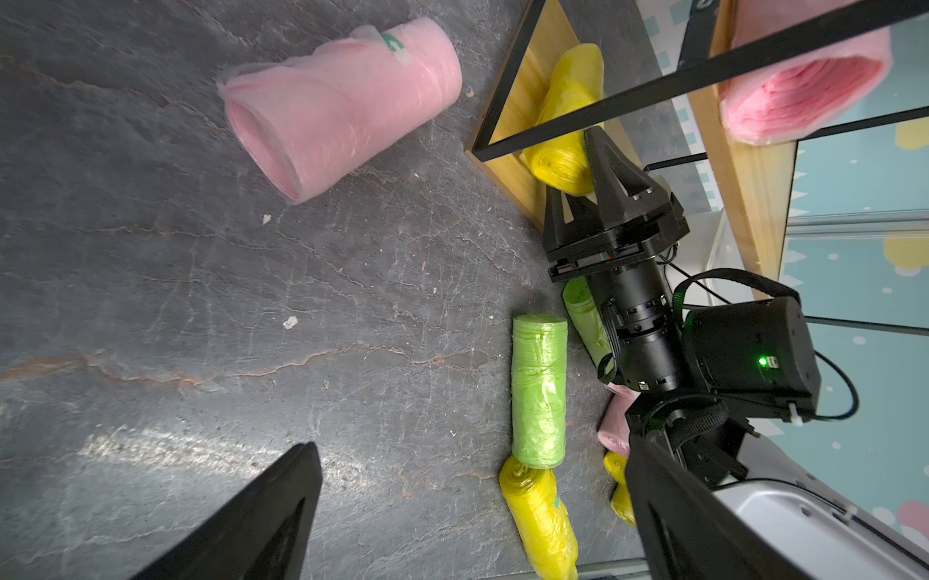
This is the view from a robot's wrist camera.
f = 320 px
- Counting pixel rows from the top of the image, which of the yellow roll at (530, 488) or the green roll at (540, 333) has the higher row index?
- The yellow roll.
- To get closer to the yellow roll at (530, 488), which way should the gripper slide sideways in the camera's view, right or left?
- Right.
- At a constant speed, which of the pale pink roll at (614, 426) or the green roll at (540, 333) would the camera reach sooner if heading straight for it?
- The green roll.
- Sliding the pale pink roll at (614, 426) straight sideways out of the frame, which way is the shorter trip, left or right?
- Right.
